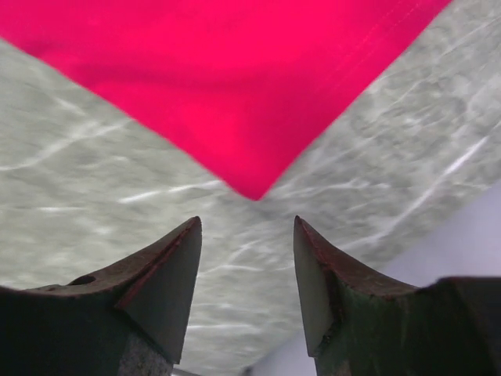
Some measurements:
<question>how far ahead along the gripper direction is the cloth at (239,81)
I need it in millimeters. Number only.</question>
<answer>55</answer>
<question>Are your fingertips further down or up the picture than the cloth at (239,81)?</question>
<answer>down</answer>
